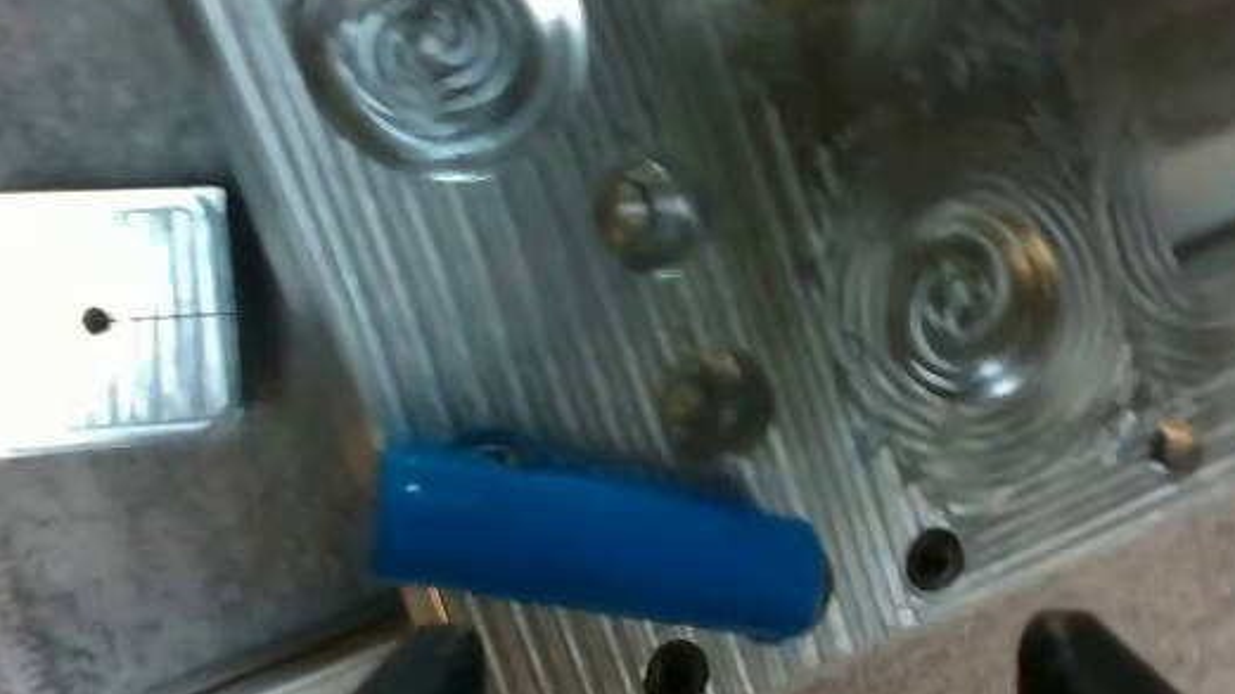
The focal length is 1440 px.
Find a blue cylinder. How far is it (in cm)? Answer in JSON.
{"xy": [468, 522], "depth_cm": 19.7}
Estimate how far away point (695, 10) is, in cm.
21.5
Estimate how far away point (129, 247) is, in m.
0.22
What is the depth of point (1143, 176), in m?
0.24
